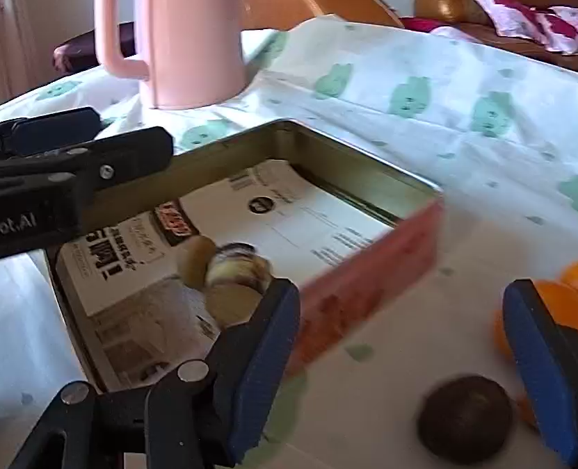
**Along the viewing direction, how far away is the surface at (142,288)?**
It's roughly 25 cm from the lens.

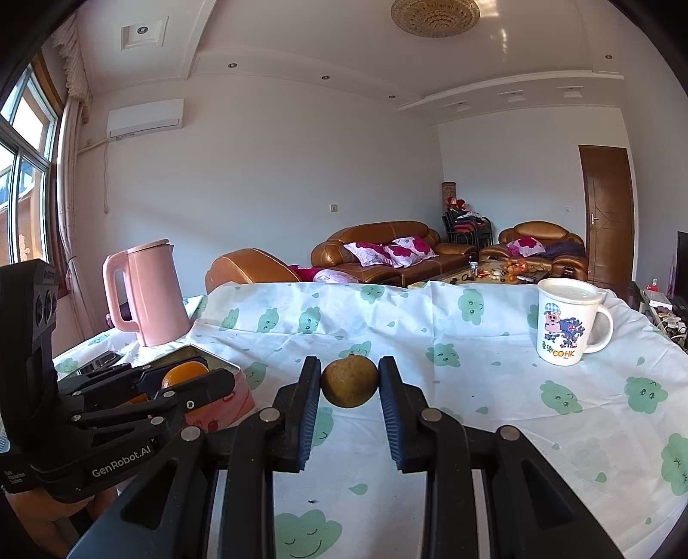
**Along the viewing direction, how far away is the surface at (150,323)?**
It's roughly 44 cm from the lens.

